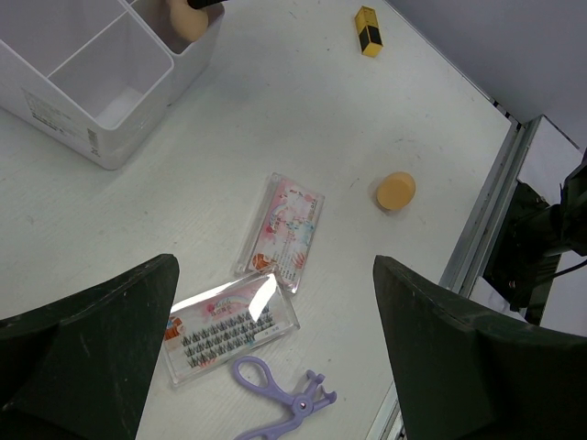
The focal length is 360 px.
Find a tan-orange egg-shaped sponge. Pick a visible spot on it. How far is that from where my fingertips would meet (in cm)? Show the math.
Where the fingertips would meet: at (273, 264), depth ≈ 14.9 cm
Tan-orange egg-shaped sponge: at (396, 192), depth ≈ 41.7 cm
Forward = object depth − fingertip depth = 41.7 − 14.9 = 26.8 cm
Right of the fingertips ≈ 13.3 cm
Down from the fingertips ≈ -5.3 cm
Total distance = √(forward² + right² + down²) = √(26.8² + 13.3² + (-5.3)²) = 30.4 cm
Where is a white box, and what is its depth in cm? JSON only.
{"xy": [90, 75], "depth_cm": 28.9}
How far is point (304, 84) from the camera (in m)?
0.462
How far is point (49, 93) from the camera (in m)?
0.256
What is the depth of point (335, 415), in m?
0.331
